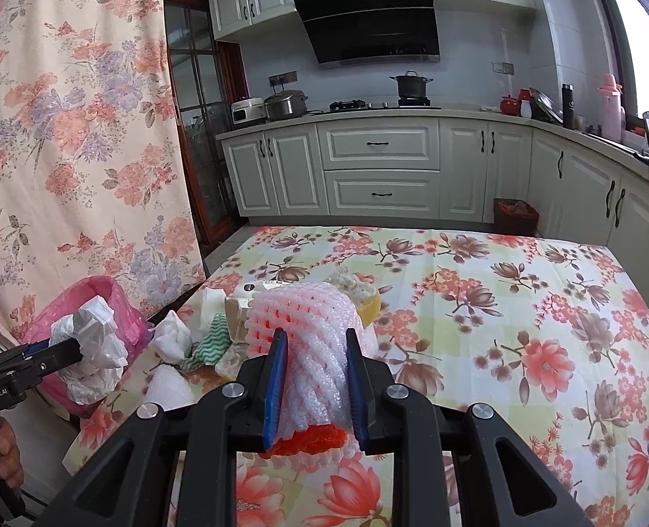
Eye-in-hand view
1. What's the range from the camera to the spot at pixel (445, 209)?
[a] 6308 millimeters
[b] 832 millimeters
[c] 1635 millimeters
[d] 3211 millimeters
c
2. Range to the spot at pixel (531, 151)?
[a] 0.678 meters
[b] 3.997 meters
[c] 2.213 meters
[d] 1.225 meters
d
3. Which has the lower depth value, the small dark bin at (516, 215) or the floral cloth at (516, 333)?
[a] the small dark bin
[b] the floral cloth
b
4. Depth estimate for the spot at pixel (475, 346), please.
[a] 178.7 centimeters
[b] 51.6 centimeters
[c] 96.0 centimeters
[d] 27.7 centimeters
d
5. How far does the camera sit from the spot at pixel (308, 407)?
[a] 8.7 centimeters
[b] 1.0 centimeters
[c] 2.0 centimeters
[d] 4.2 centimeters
a
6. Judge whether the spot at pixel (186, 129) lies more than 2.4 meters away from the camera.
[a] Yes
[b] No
b
